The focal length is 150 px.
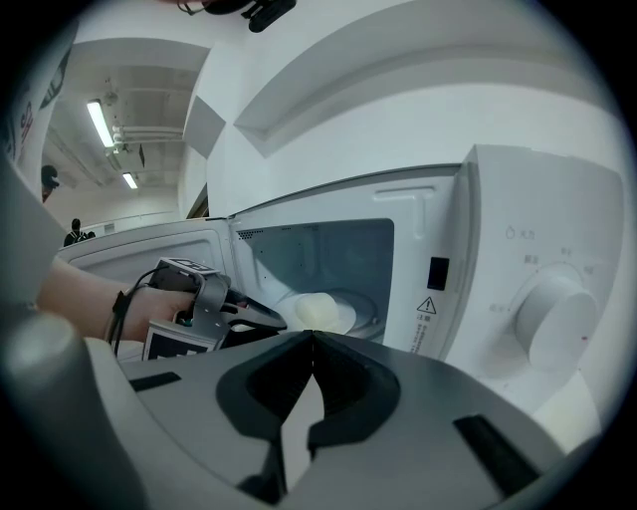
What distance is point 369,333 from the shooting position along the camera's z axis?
0.208m

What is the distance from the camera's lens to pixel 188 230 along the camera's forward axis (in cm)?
21.0

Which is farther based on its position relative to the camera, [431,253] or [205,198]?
[205,198]

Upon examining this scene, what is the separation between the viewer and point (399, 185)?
0.085 metres

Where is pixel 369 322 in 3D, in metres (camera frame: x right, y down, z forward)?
(0.090, 0.117, 0.238)

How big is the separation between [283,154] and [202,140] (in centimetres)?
53.7

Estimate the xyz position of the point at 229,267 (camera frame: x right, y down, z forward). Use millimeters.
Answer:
(-173, 26, 271)

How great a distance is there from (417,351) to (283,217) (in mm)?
181

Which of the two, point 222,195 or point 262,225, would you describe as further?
point 222,195

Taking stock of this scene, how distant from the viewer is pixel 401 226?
0.091 meters

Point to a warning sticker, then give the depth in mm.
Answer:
(426, 306), 86 mm

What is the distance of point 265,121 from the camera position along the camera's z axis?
52.0 centimetres

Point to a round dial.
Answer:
[557, 321]

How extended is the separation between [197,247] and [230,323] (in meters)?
0.168

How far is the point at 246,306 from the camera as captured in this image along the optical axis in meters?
0.183

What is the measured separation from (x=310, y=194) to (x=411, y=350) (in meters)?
0.160

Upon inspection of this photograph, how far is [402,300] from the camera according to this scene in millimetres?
98

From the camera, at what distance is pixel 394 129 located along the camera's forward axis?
0.288 meters

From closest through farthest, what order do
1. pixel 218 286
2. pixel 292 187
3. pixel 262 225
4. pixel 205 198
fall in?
1. pixel 218 286
2. pixel 262 225
3. pixel 292 187
4. pixel 205 198
